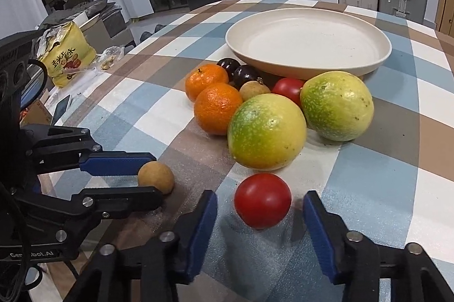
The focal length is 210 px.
Input: Does the red tomato measure wider than 2 cm across?
A) Yes
B) No
Output: A)
